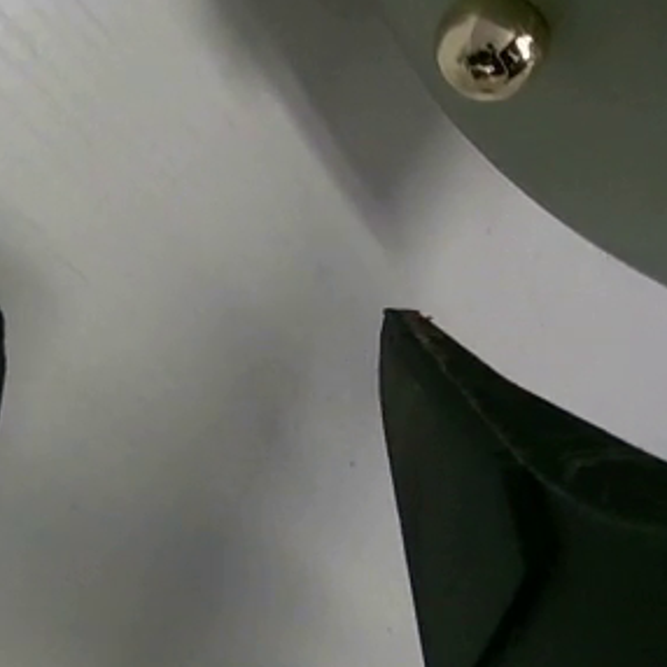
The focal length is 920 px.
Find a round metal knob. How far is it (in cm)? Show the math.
Pixel: (495, 33)
Edge pixels: (448, 13), (530, 74)
Size in pixels = √((530 − 448)² + (74 − 13)²) = 102 px
Actual size ≈ 2.1 cm
Depth = focal length × actual size ÷ size in pixels = 920 × 2.1 ÷ 102 = 18.9 cm
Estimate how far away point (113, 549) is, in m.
0.251
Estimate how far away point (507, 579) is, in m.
0.082
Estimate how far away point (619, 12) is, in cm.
16.9
